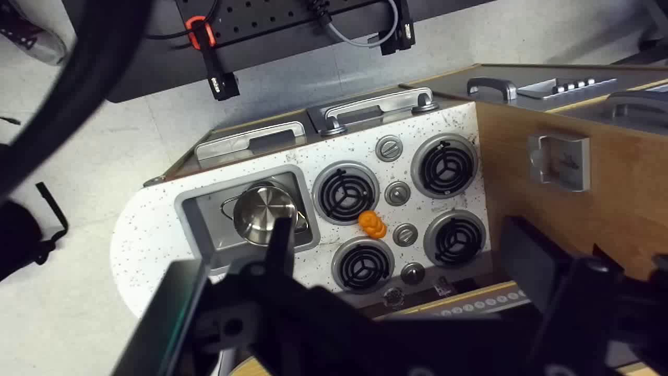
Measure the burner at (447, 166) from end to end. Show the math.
Physical size ≈ 12.8 cm
Opposite edges: (411, 166), (476, 166)
Size in the image = 476 - 411 = 65 px
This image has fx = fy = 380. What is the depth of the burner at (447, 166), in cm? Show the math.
Distance = focal length × physical size / size in the image = 380 × 12.8 / 65 = 74.8 cm
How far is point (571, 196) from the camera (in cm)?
50.1
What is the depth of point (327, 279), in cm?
81.6
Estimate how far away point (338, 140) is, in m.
0.729
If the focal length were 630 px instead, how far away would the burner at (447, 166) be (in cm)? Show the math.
Distance = focal length × physical size / size in the image = 630 × 12.8 / 65 = 124.1 cm
